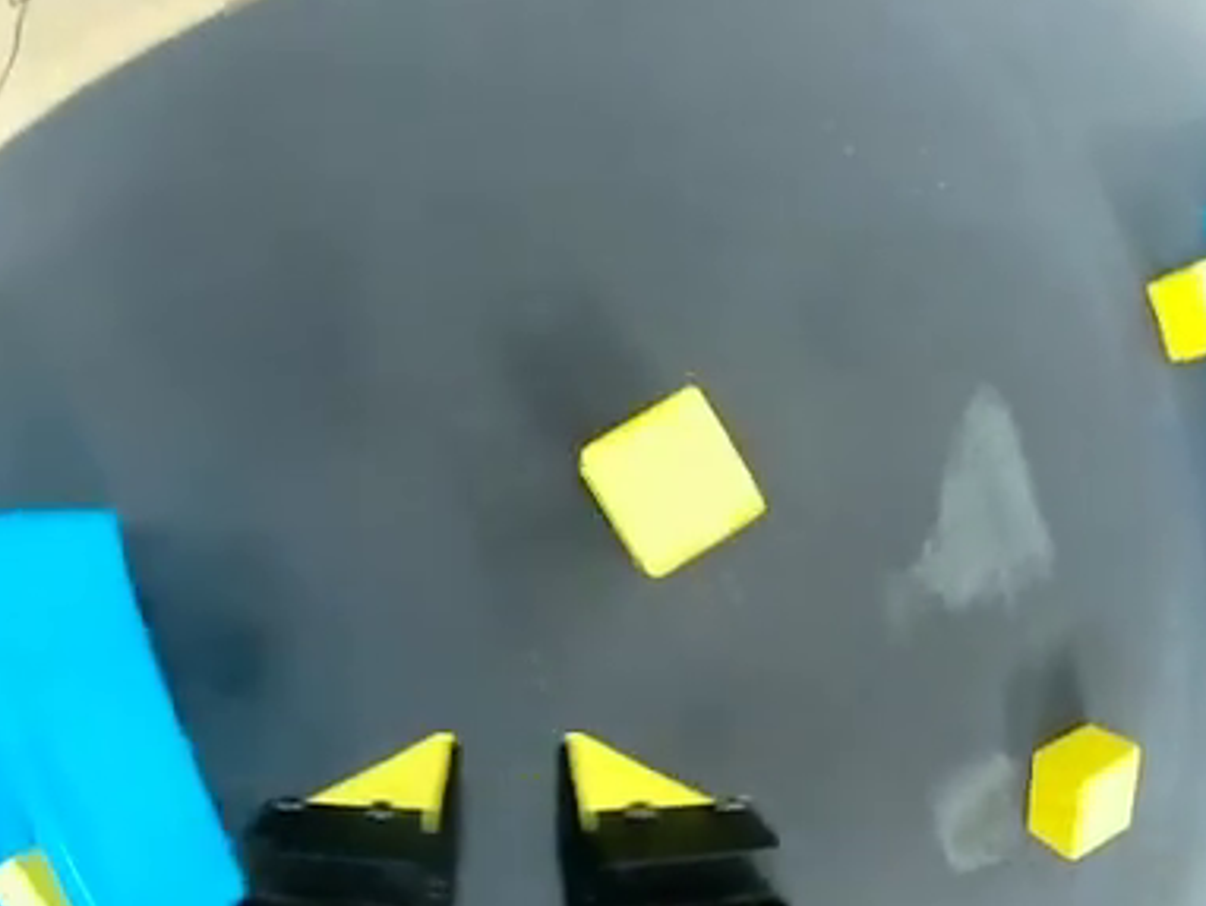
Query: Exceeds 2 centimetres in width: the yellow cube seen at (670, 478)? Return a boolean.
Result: true
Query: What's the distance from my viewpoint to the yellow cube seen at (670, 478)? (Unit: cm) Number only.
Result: 13.9
